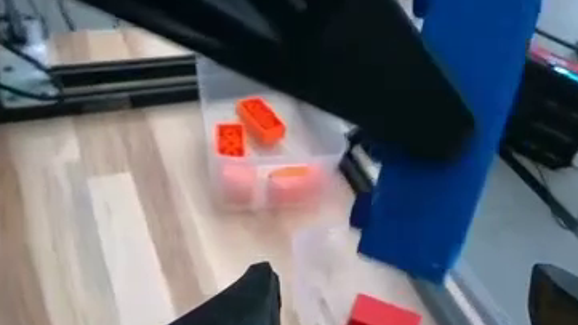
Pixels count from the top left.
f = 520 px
I'm the arm. In my wrist camera, how far is the blue block at (479, 0) above or below where I'm pointing? No need to be exact. -> 57 millimetres up
In order to align with the blue block at (479, 0), should the arm translate left or right? -> right
Tell me the along-axis distance from the gripper's tips to the blue block at (479, 0). No need to be exact. -> 11 millimetres
